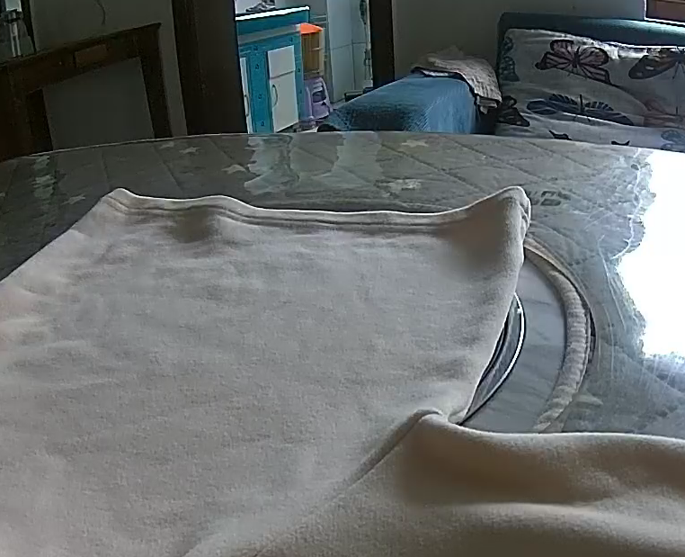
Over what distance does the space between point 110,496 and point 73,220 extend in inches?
12.85

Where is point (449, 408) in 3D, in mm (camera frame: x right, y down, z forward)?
(34, 41, 211)

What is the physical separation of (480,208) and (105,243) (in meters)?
0.225

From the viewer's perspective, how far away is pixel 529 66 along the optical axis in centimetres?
167.3

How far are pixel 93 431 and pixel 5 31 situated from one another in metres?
2.594

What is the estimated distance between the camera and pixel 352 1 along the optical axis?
430.7cm

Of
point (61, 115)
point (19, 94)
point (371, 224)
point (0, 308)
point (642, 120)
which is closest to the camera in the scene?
point (0, 308)

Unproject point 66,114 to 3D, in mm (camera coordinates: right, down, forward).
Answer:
(-1183, -737, 2650)

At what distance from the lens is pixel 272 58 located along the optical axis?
324.1cm

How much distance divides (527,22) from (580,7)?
165 mm

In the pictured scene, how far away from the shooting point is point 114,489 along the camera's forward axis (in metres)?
0.196

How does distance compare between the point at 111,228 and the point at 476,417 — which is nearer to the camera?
the point at 476,417

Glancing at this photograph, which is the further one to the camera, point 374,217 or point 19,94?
point 19,94

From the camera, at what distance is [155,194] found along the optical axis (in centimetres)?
49.6

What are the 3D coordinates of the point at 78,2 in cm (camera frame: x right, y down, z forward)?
(-110.2, -116.8, 244.6)

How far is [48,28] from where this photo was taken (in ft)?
8.336

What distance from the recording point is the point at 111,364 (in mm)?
269

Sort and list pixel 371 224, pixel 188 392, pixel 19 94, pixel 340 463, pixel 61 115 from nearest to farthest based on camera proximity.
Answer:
pixel 340 463 < pixel 188 392 < pixel 371 224 < pixel 19 94 < pixel 61 115

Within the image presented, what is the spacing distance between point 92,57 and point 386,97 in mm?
1220

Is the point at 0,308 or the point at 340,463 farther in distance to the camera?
the point at 0,308

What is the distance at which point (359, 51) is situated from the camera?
14.471 feet

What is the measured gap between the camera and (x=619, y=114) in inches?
61.29

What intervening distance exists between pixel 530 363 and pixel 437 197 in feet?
0.630
